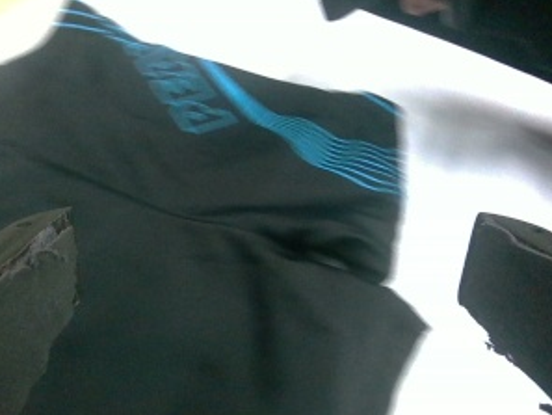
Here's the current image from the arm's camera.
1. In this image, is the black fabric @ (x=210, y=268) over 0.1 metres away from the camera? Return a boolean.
True
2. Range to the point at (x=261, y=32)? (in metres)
About 0.402 metres from the camera.
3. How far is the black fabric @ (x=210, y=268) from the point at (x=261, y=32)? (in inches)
10.8 inches or so.
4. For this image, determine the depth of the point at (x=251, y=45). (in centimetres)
That's 38.5 centimetres.
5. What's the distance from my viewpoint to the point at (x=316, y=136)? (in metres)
Roughly 0.318 metres.
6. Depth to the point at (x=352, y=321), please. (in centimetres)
The camera is 22.9 centimetres from the point at (x=352, y=321).
